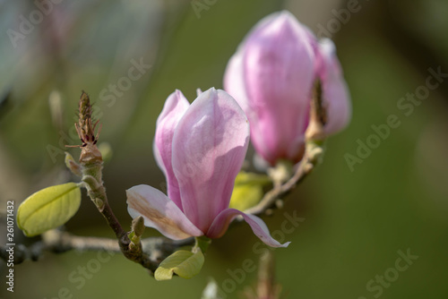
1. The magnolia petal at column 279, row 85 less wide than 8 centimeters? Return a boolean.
true
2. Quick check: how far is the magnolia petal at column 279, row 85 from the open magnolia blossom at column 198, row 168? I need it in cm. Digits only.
11.6
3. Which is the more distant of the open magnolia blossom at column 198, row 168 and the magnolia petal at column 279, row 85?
magnolia petal
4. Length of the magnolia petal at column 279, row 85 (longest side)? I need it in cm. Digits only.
8.3
